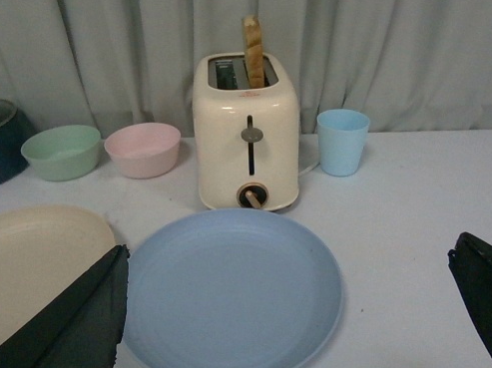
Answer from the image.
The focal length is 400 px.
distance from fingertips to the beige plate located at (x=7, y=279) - 44 cm
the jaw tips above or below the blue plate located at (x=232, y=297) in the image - above
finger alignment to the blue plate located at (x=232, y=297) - left 2 cm and down 26 cm
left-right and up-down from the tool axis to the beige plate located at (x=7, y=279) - left 26 cm and down 26 cm
